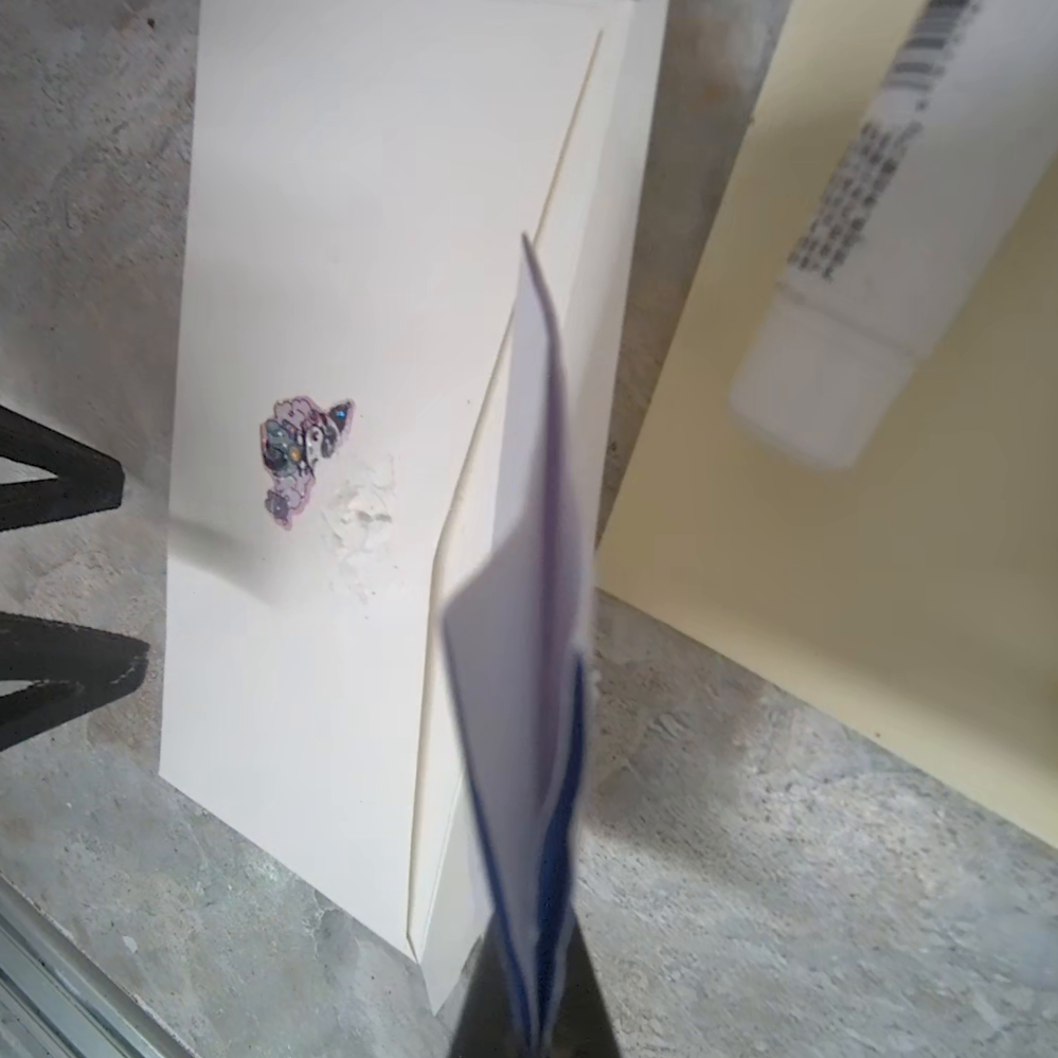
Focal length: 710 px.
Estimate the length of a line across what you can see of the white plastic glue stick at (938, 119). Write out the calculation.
Physical span ≈ 2.5 cm
Edge pixels: (882, 84), (1037, 181)
Apparent span = √((1037 - 882)² + (181 - 84)²) = 183 px
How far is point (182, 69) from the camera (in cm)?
18.6
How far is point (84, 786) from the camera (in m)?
0.270
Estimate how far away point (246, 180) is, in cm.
18.2
